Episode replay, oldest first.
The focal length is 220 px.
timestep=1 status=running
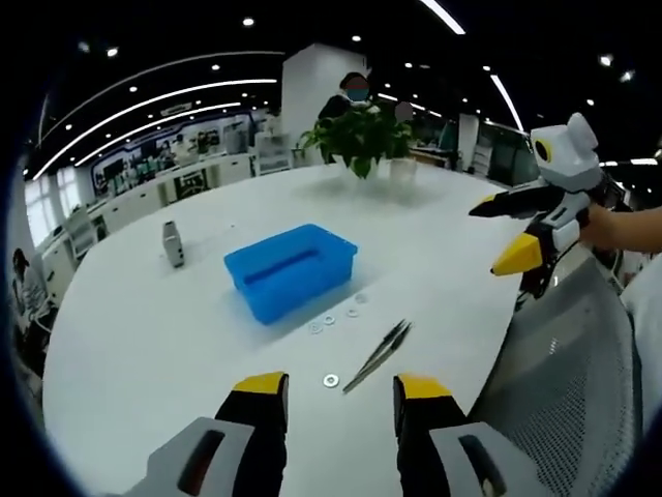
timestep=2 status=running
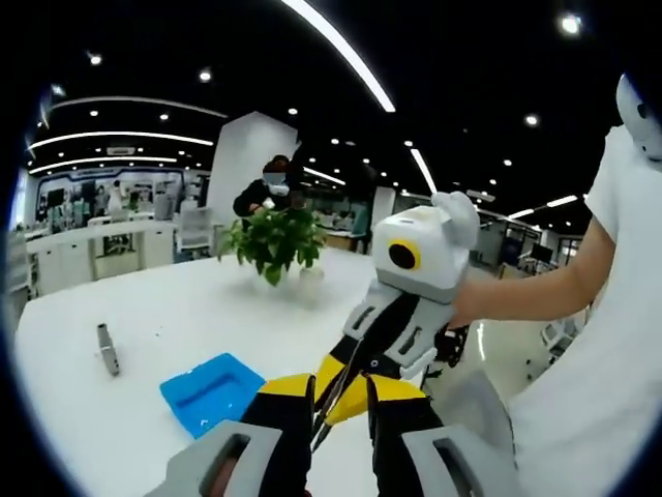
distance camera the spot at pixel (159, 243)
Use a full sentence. The spot at pixel (159, 243) is at a depth of 1.85 m.
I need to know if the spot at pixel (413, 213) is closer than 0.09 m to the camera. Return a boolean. False
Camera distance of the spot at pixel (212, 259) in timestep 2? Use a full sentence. The distance between the camera and the spot at pixel (212, 259) in timestep 2 comes out to 1.04 m.
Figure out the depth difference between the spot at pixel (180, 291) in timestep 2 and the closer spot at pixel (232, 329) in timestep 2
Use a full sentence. The distance from the camera to the spot at pixel (180, 291) in timestep 2 exceeds that to the spot at pixel (232, 329) in timestep 2 by 0.11 m.
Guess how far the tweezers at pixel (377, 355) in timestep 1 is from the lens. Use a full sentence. Measured from the camera, the tweezers at pixel (377, 355) in timestep 1 is 0.23 m away.
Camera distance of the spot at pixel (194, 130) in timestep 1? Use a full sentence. The spot at pixel (194, 130) in timestep 1 lies at roughly 3.36 m from the camera.
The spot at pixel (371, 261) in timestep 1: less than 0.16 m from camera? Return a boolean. False
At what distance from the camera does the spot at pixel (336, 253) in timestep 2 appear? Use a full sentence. The spot at pixel (336, 253) in timestep 2 appears at a camera distance of 1.69 m.
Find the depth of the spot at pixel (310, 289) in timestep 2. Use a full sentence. The z-distance from the camera to the spot at pixel (310, 289) in timestep 2 is 0.74 m.
